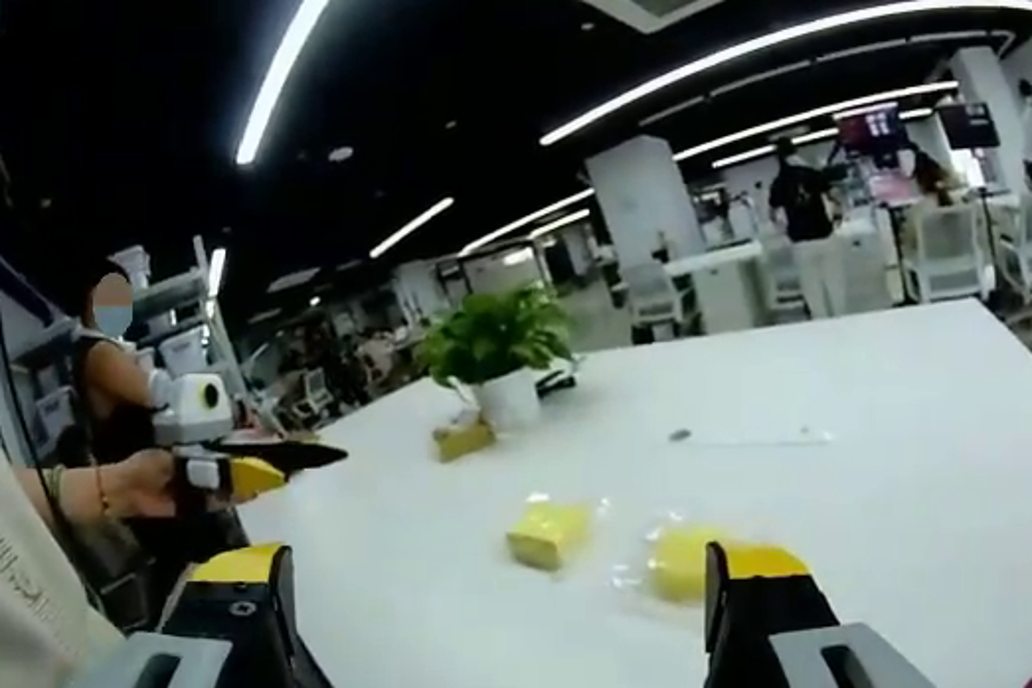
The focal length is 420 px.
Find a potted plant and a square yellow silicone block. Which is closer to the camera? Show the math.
Potted plant: at (497, 339), depth ≈ 92.3 cm
Square yellow silicone block: at (548, 532), depth ≈ 45.5 cm
Comparison: 45.5 < 92.3
Answer: square yellow silicone block
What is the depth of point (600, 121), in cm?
470.7
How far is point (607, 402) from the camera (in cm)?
92.0
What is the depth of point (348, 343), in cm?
594.7
